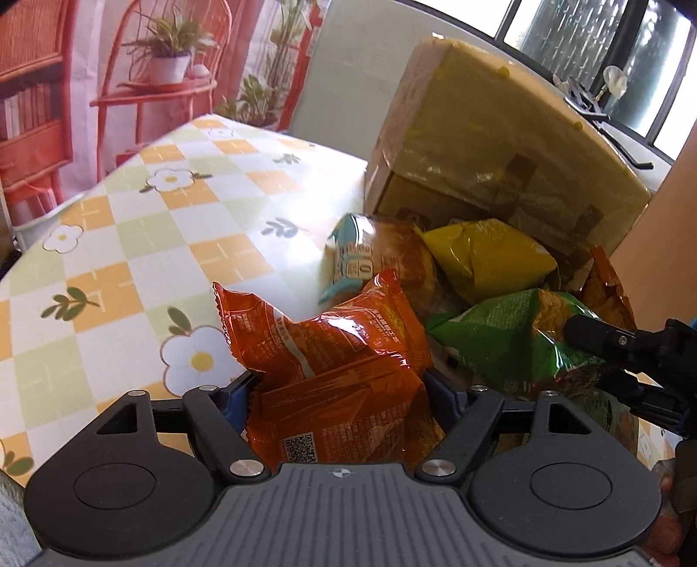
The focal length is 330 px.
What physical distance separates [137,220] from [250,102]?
1054 millimetres

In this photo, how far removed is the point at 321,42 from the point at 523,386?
1683 millimetres

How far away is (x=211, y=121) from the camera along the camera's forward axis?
460 mm

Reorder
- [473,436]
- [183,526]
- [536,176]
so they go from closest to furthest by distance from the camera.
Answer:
[183,526]
[473,436]
[536,176]

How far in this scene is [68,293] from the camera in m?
0.175

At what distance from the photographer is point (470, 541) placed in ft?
0.125

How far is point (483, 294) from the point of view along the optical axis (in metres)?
0.238

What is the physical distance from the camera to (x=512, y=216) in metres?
0.286

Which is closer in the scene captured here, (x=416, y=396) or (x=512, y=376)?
(x=416, y=396)

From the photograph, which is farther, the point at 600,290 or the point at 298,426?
the point at 600,290

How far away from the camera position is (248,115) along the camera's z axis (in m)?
1.085

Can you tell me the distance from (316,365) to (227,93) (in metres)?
1.154

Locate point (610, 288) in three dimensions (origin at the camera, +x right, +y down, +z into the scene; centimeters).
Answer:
(25.1, -0.6, 22.9)

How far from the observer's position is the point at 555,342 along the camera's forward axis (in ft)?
0.494

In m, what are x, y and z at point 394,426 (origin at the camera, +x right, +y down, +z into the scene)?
(0.020, 0.051, 0.118)

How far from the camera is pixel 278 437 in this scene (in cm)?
11.9

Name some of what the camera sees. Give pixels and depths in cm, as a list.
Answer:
- orange packet [331, 349]: 12.4 cm
- checked tablecloth [131, 244]: 22.8 cm
- cardboard box [501, 144]: 24.2 cm

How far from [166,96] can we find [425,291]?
3.125 ft
